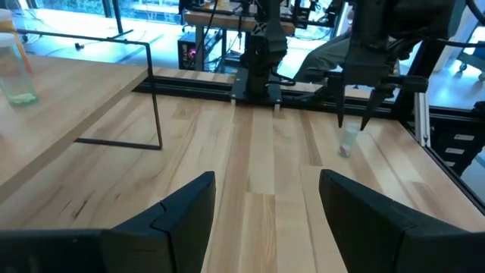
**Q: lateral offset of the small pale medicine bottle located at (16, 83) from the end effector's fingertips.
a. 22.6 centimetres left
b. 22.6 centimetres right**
a. 22.6 centimetres left

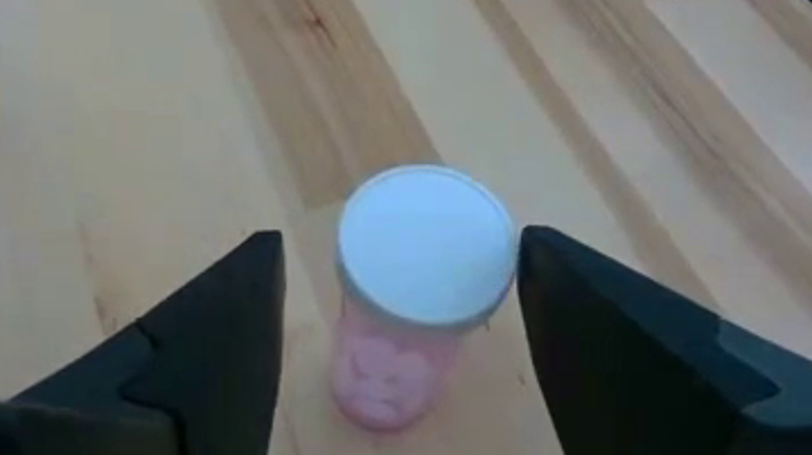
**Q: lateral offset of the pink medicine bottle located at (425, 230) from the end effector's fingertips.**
0.3 centimetres right

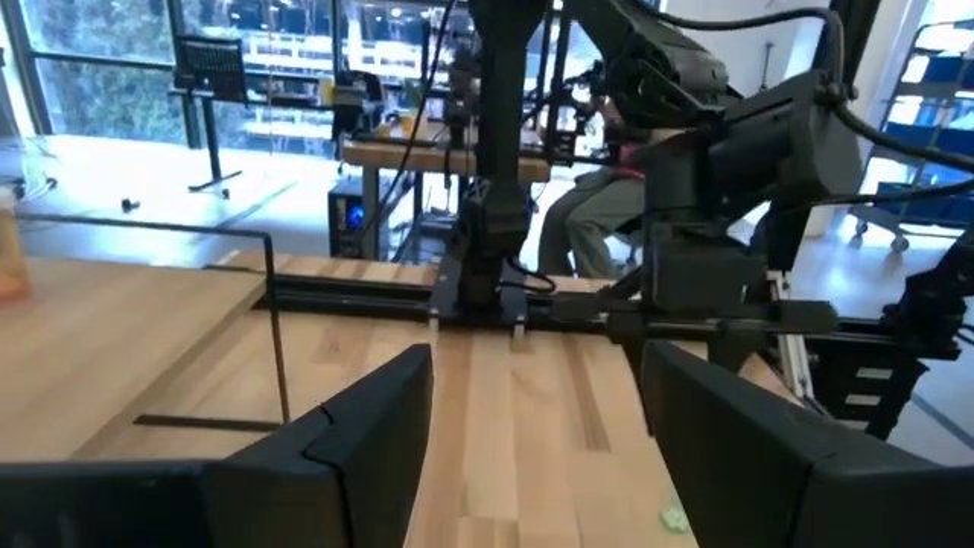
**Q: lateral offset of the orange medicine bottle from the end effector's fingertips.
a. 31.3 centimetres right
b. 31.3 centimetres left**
b. 31.3 centimetres left

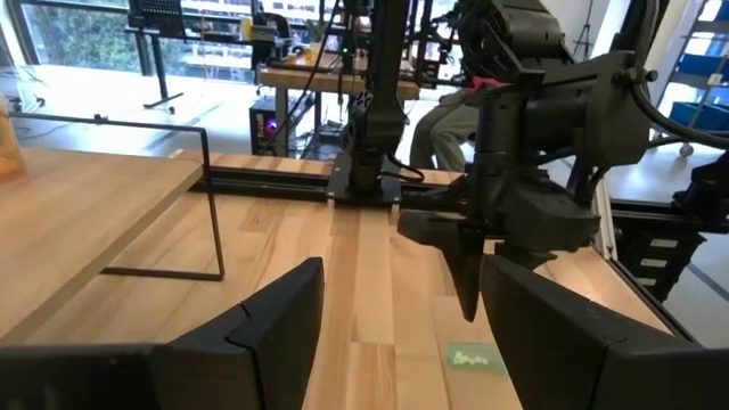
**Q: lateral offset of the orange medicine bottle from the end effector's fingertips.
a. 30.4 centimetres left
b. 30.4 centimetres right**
a. 30.4 centimetres left

